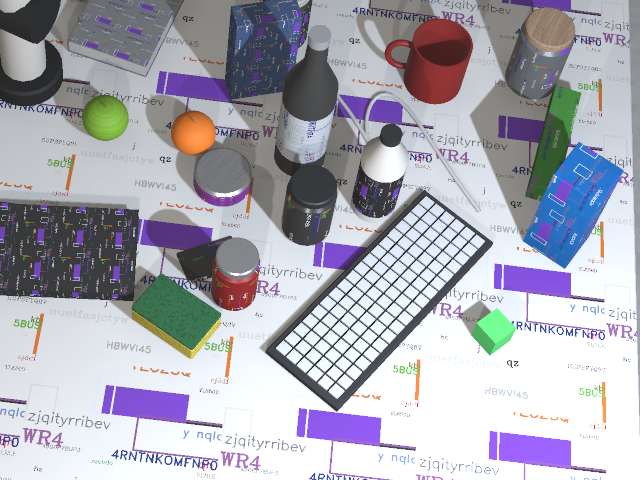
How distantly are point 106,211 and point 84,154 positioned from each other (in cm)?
11.6

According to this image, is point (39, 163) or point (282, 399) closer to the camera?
point (282, 399)

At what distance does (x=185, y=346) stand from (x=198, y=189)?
25.7 cm

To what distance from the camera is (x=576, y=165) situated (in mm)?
2047

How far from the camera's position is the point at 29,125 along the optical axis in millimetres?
2207

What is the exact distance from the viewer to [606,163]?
205.3 centimetres

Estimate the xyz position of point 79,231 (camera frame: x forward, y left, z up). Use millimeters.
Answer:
(2105, 340, 12)

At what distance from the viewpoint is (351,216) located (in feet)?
7.177

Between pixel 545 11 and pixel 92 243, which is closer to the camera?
pixel 92 243

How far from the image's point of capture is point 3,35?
211.7 centimetres

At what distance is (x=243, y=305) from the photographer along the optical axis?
207.7cm

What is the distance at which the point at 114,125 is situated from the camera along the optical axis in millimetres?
2164

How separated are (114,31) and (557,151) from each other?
0.698 metres

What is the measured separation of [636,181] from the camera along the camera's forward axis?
10.920 ft

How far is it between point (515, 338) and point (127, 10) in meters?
0.779

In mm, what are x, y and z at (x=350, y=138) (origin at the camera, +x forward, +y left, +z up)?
(2255, -46, 154)
